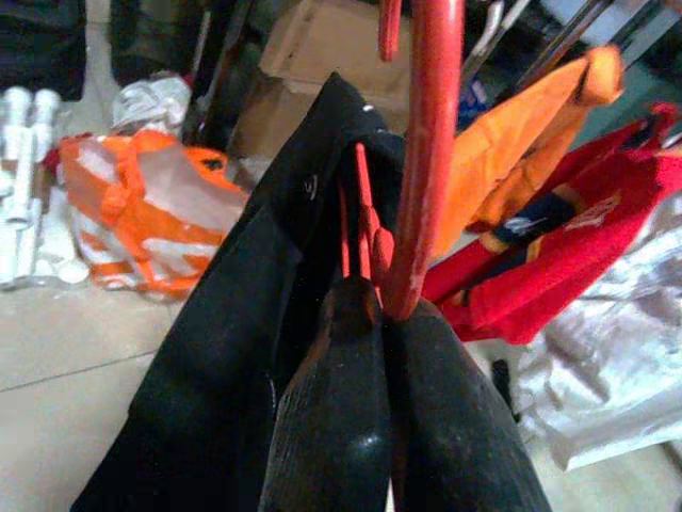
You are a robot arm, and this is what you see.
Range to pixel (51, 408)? 72.3 centimeters
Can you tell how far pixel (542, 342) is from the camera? 75.0 centimeters
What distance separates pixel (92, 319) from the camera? 81.8 centimeters
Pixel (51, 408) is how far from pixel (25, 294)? 21.6 centimeters
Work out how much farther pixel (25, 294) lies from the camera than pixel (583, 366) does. 10.7 centimeters
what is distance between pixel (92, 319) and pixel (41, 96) 51.7 centimeters
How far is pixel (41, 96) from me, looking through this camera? 93.2 centimeters
